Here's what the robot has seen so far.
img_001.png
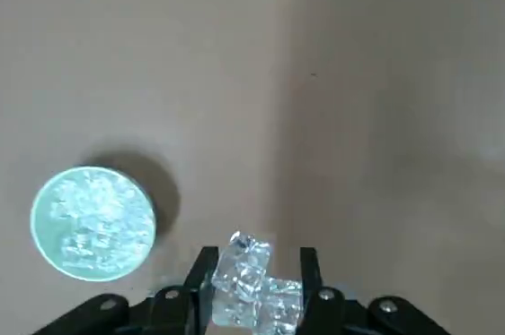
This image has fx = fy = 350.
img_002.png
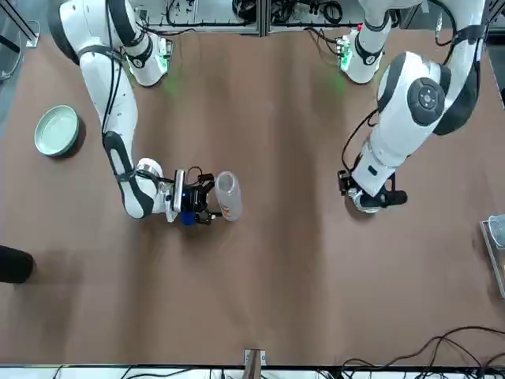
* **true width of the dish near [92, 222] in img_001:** 0.139 m
